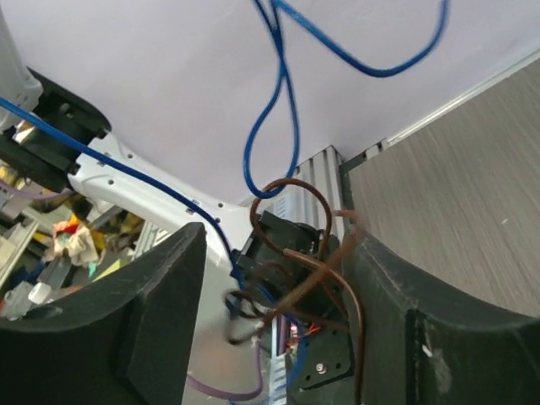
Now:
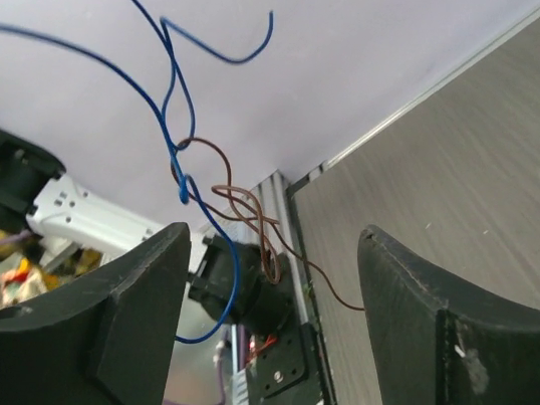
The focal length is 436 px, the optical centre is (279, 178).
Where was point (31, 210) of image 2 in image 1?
[73, 169]
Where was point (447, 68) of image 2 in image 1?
[535, 43]
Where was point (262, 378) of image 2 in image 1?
[302, 367]
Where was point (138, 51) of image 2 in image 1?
[193, 7]
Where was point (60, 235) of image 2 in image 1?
[102, 197]
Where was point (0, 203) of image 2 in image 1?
[42, 159]
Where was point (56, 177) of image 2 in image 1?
[101, 135]
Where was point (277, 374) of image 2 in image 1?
[319, 365]
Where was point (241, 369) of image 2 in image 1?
[280, 353]
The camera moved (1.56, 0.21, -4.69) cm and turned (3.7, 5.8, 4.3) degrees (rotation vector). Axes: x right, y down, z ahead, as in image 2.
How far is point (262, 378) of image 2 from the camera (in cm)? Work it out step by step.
Same point in image 1: (302, 367)
Lens distortion: small
With the camera's turn undone = (302, 367) rotated by (-3.7, -5.8, -4.3) degrees = (273, 400)
Shift in y = 400 − 378 = 22 px
Pixels from centre = 400 − 178 = 222 px
Depth = (focal length × move down − pixels from centre × move ahead) ÷ shift = (436 × 0.21 − 222 × (-4.69)) ÷ 22 = (91.56 − (-1041.18)) ÷ 22 = 1132.74 ÷ 22 = 51.5 cm
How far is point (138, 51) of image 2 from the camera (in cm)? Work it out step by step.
Same point in image 1: (193, 7)
Lens distortion: small
With the camera's turn undone = (193, 7) rotated by (-3.7, -5.8, -4.3) degrees = (137, 43)
Shift in y = 43 − 51 = -8 px, too small to triangulate
Depth ≈ 66.6 cm
